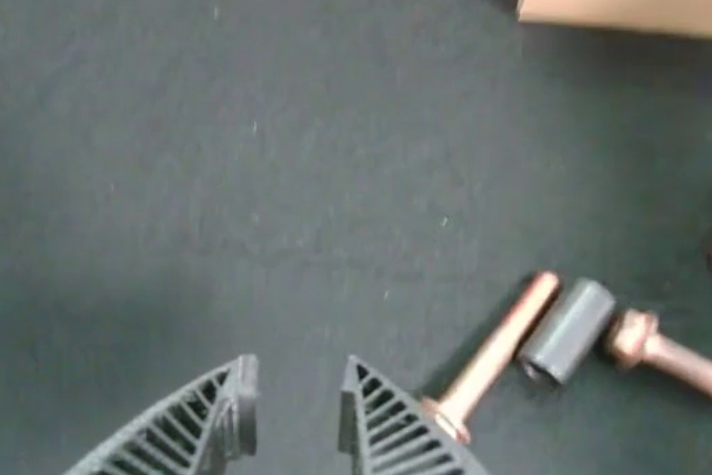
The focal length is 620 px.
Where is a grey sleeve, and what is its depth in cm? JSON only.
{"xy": [569, 333], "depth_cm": 20.4}
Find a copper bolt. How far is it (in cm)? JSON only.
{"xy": [496, 352], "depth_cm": 20.9}
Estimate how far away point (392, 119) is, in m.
0.253
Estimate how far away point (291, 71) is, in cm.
26.5
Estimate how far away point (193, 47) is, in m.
0.275
